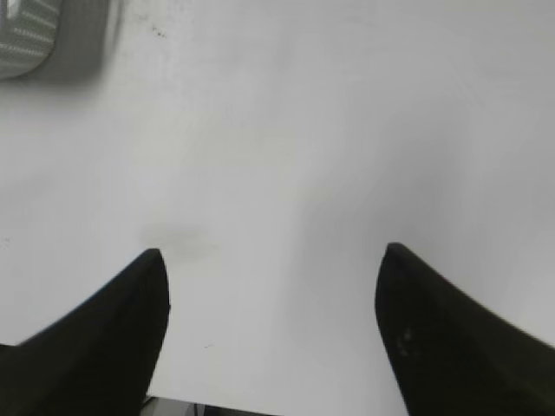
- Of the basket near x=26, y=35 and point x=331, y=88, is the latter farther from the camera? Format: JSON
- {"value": true}
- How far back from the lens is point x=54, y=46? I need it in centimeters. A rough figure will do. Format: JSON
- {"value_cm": 31}
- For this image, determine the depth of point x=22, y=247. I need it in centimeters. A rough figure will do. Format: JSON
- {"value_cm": 34}
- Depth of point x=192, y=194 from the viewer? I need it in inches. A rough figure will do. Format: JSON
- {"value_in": 13}
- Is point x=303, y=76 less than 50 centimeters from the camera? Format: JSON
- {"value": true}
